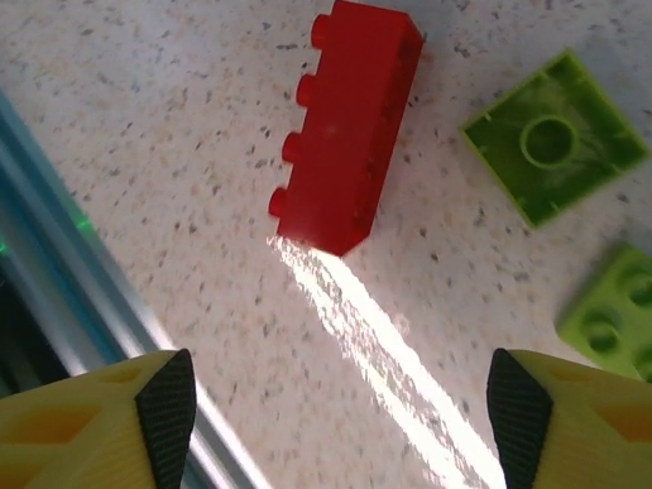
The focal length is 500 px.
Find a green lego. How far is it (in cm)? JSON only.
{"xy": [642, 321], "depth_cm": 12.6}
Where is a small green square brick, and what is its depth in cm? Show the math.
Pixel: (555, 140)
Edge pixels: (500, 181), (609, 101)
Span in the image = √((609 − 500)² + (181 − 101)²) = 135 px
Actual span ≈ 3.0 cm
Depth = focal length × actual span / span in the image = 500 × 3.0 / 135 = 11.1 cm
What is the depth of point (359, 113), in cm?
12.3
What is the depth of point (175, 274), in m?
0.181
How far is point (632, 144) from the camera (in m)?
0.113
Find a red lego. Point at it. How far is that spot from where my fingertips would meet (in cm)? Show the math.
Where the fingertips would meet: pixel (341, 374), depth ≈ 9.3 cm
Red lego: pixel (353, 97), depth ≈ 12.3 cm
Ahead = object depth − fingertip depth = 12.3 − 9.3 = 3.0 cm
Right of the fingertips ≈ 0.3 cm
Down from the fingertips ≈ -5.8 cm
Distance = √(ahead² + right² + down²) = √(3.0² + 0.3² + (-5.8)²) = 6.5 cm
